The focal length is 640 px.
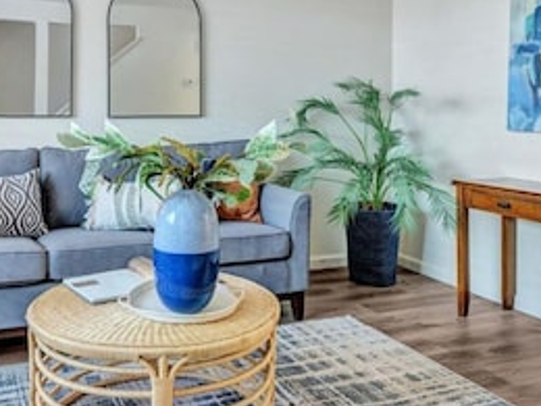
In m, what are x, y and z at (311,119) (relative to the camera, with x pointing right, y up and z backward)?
(0.27, 0.58, -4.42)

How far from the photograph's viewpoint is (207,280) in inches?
77.0

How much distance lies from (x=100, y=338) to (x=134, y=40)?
8.02ft

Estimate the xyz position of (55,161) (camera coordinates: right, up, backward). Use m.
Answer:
(-1.16, 0.23, -3.35)

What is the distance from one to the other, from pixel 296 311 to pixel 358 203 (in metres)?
1.05

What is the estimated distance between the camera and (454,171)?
4.25 m

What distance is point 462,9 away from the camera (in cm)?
406

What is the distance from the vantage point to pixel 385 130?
4.25 m

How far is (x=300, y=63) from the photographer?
4.35 metres

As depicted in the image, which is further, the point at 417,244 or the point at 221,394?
the point at 417,244

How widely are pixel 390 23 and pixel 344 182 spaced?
1.20 m

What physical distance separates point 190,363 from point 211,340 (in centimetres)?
8

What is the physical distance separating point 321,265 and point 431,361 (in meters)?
1.65

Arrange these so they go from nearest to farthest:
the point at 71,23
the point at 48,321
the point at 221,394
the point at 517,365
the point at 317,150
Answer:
the point at 48,321 < the point at 221,394 < the point at 517,365 < the point at 71,23 < the point at 317,150

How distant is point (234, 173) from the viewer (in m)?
2.02

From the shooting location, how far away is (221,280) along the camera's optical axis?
2.39 m

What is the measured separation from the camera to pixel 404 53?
4.59 m

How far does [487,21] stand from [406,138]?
1.03 m

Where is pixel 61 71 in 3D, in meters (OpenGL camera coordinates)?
(-1.22, 0.77, -3.59)

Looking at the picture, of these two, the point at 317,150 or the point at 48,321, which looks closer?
the point at 48,321

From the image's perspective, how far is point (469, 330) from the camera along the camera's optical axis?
11.3ft

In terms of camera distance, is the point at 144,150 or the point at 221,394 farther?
the point at 221,394

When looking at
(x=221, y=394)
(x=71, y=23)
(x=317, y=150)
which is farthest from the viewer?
(x=317, y=150)
